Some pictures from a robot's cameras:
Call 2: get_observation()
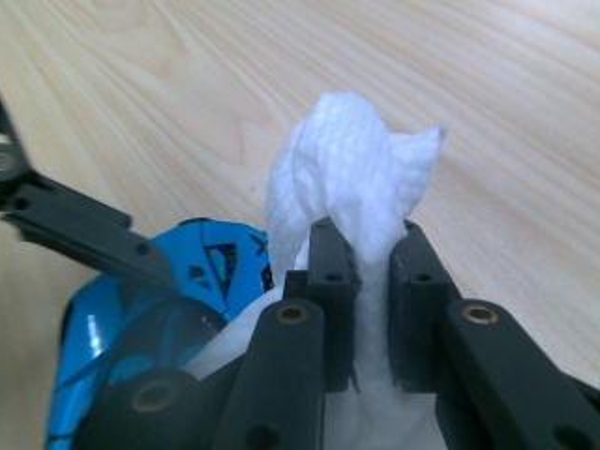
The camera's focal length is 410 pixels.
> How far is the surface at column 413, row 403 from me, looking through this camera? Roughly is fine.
79 mm.
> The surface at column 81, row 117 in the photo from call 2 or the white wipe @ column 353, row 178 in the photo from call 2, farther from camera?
The surface at column 81, row 117 in the photo from call 2.
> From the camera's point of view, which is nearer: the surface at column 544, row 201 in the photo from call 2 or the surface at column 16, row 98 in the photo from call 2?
The surface at column 544, row 201 in the photo from call 2.
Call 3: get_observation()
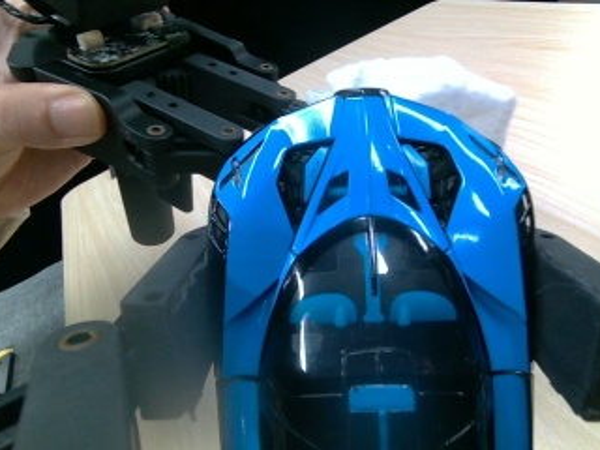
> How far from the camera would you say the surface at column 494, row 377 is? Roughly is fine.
67 mm.
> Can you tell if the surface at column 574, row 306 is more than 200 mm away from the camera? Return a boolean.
False
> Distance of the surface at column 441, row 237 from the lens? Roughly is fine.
70 mm.
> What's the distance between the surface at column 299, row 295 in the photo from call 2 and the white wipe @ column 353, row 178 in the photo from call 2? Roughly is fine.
27 mm.
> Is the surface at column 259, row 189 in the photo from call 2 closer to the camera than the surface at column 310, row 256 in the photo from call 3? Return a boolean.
False
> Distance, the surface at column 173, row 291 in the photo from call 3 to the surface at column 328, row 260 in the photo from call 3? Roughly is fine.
26 mm.
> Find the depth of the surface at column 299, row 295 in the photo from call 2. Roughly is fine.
75 mm.
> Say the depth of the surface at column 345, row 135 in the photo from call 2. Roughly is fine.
91 mm.
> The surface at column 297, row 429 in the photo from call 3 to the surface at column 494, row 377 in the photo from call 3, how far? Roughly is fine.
35 mm.
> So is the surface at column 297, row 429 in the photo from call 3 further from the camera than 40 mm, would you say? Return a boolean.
True
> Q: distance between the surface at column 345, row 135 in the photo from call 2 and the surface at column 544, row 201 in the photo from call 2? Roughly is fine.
78 mm.
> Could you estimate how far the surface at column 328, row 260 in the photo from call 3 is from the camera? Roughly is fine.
70 mm.
